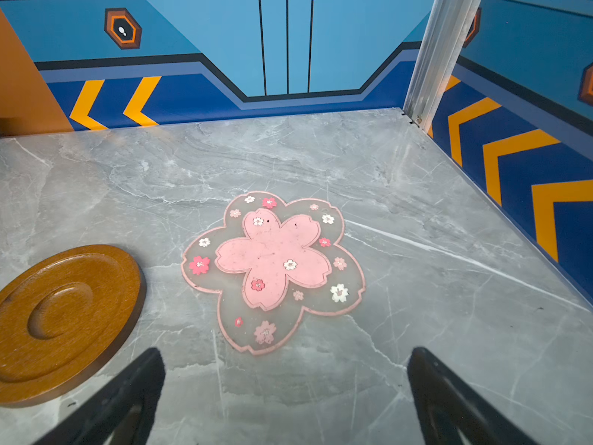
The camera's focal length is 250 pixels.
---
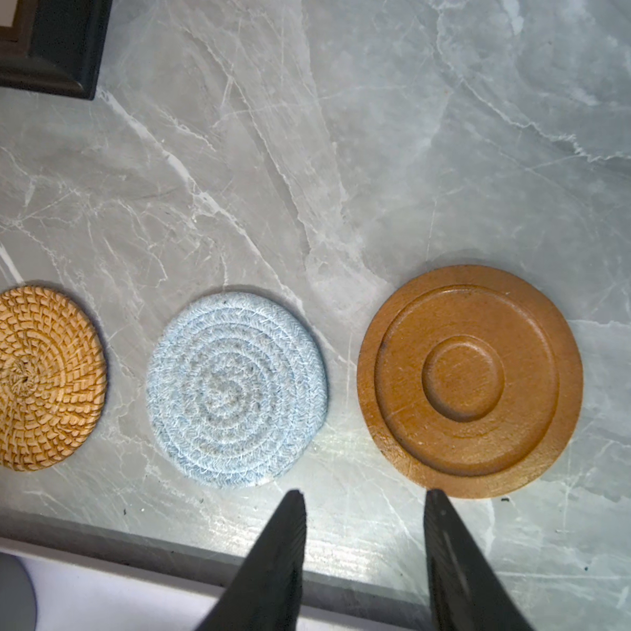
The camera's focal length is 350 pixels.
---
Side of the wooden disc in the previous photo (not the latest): left.
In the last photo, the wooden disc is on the right.
